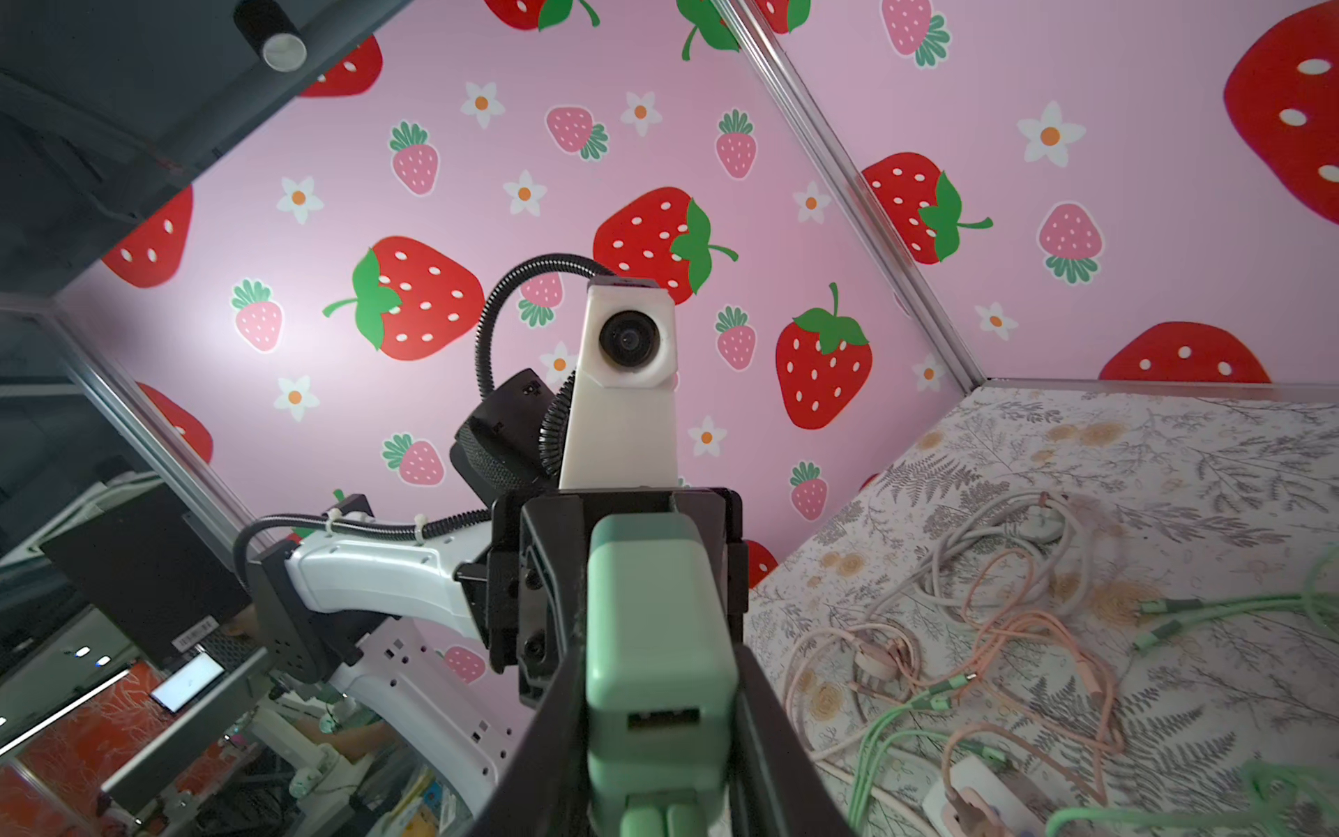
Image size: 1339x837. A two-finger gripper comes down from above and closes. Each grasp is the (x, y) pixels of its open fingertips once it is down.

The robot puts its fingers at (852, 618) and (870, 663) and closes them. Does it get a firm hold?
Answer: No

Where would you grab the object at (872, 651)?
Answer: [[847, 661], [866, 620]]

